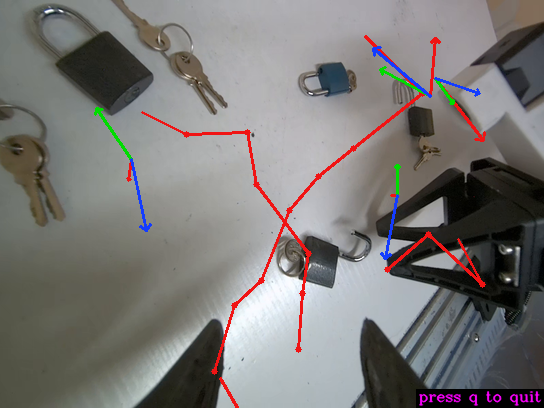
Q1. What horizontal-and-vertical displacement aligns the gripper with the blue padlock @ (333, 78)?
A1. 3.8 centimetres right and 9.0 centimetres up, then it's aligned.

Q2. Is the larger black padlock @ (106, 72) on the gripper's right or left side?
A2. The answer is left.

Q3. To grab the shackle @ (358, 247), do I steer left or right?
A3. Should be right.

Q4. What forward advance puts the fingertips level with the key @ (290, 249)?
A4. About 8.0 centimetres, forward only.

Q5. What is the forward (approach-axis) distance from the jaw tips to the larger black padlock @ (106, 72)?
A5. Looks like 7.7 centimetres.

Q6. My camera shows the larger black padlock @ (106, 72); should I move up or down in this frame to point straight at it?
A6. Up in the wrist-cam view.

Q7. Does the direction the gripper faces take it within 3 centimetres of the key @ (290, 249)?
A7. Yep

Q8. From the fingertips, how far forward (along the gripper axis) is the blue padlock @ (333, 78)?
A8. Approximately 16.3 centimetres.

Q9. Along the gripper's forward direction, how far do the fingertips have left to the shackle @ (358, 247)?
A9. The shackle @ (358, 247) is 10.8 centimetres ahead.

